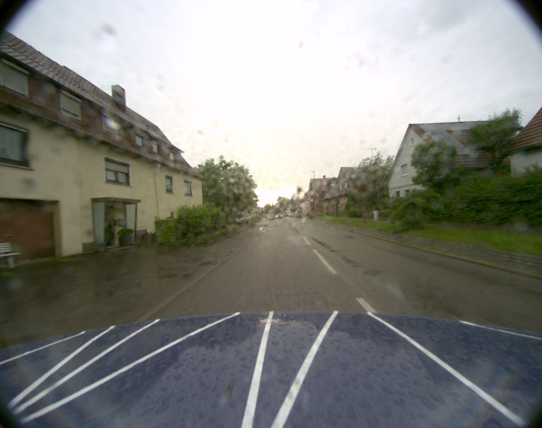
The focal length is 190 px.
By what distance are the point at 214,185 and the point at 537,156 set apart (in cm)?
2415

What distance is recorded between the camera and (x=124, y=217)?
32.6 feet

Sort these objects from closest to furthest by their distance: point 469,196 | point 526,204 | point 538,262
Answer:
point 538,262 → point 526,204 → point 469,196

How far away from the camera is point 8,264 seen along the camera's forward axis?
5884 millimetres

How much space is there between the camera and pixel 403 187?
18.9 m

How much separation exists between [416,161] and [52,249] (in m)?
19.8

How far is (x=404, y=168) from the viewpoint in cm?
1978

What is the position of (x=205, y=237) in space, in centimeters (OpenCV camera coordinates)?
(-415, 136, 1194)

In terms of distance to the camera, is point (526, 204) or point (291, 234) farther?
point (291, 234)

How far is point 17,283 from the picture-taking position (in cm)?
505

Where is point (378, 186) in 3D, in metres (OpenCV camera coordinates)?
(15.01, -4.18, 26.88)

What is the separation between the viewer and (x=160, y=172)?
1287 cm

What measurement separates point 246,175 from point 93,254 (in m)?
19.8

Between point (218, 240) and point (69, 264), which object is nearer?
point (69, 264)

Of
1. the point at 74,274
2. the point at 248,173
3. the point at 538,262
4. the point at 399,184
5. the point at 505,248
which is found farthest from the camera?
the point at 248,173

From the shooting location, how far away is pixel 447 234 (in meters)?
7.87

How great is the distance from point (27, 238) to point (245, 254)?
7.61 m

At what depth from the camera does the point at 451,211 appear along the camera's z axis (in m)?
11.1

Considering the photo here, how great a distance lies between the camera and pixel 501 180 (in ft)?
30.3

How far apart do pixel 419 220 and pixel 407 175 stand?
12200 mm

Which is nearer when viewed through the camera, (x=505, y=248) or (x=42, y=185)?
(x=505, y=248)

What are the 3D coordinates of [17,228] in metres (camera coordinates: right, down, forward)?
(-8.60, 0.43, 6.42)

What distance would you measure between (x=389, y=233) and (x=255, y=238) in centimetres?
804
